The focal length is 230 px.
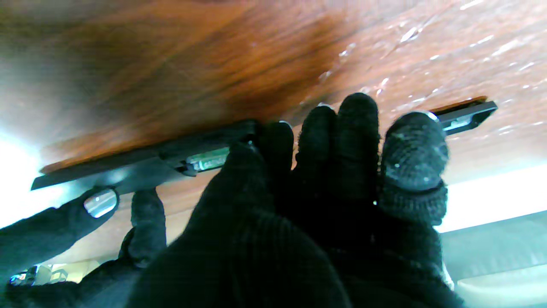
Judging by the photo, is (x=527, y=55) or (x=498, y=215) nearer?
(x=527, y=55)

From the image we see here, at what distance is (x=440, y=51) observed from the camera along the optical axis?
10.1 cm

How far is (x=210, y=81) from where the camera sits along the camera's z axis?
0.321ft

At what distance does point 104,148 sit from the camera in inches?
5.18

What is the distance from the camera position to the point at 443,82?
123 mm

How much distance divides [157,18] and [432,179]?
102 millimetres

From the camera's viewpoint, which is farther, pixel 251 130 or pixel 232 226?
pixel 251 130

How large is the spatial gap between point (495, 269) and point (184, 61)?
0.565 m

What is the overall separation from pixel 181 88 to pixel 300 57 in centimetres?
5.1

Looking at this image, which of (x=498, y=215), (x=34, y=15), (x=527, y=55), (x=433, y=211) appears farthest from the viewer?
(x=498, y=215)

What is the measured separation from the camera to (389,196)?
9.0 cm

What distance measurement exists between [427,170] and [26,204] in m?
0.276

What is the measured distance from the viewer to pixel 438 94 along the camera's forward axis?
0.134 meters

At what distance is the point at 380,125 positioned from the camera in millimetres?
160

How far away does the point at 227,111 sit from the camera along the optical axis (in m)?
0.118

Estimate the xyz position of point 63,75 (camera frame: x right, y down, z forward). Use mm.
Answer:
(-76, -28, 83)

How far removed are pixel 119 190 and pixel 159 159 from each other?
2.09 inches

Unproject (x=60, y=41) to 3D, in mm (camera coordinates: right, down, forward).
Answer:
(-67, -34, 71)

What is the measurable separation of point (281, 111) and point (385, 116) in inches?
2.78

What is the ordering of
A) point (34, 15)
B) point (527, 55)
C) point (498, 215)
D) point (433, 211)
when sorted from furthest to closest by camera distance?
point (498, 215)
point (527, 55)
point (433, 211)
point (34, 15)

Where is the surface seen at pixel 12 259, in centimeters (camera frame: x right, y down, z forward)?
(-12.8, 5.2, 11.1)

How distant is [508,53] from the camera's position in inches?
4.26

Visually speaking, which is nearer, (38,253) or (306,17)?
(306,17)
